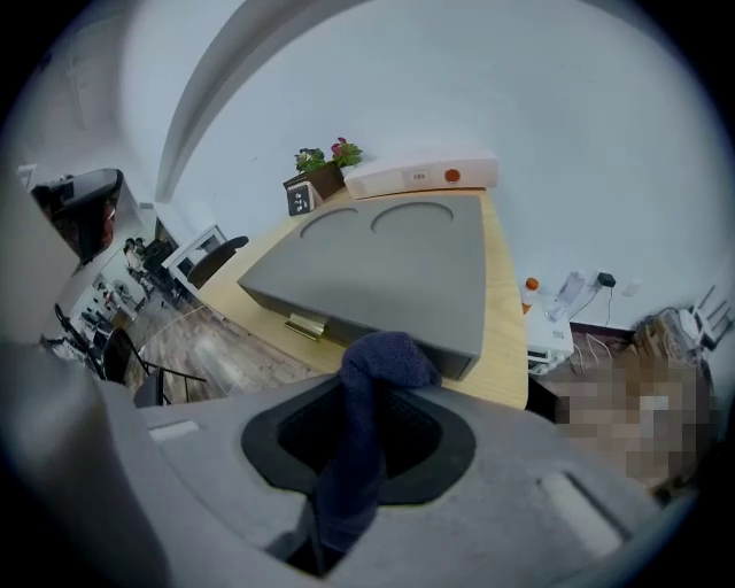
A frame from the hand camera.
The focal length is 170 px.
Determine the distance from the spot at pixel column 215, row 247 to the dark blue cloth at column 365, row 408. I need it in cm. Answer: about 205.1 cm
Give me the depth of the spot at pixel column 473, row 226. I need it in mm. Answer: about 125 mm
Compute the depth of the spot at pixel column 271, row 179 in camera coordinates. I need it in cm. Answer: about 71.8 cm
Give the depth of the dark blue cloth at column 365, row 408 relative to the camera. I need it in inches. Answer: about 3.4 in
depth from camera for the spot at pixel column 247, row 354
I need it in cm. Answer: about 119.0 cm
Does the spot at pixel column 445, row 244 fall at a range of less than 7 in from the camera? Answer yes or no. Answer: yes
